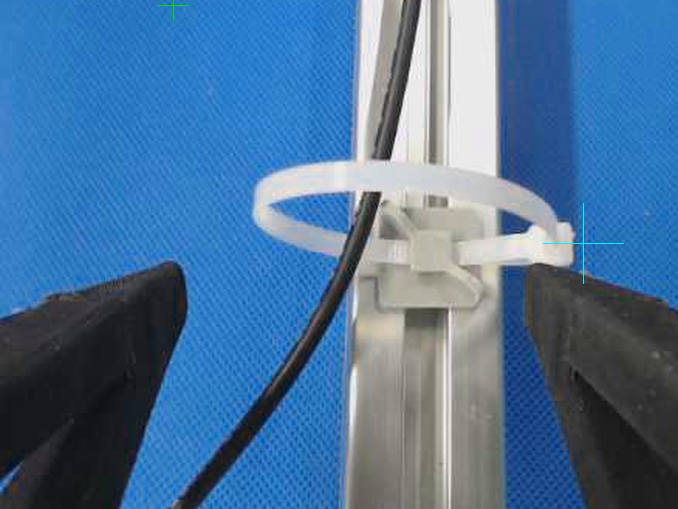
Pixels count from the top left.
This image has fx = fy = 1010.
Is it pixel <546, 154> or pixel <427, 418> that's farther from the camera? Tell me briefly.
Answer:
Pixel <546, 154> is more distant.
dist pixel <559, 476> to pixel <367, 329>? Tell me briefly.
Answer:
About 53 mm apart.
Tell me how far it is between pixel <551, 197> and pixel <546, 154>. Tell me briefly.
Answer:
About 11 mm.
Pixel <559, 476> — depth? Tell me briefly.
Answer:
Approximately 207 mm.
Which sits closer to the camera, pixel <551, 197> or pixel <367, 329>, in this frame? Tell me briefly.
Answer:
Pixel <367, 329>, I think.
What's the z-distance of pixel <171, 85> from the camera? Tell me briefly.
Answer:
That's 237 mm.
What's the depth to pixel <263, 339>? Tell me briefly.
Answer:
217 mm, roughly.
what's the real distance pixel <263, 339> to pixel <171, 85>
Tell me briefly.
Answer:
It comes to 66 mm.
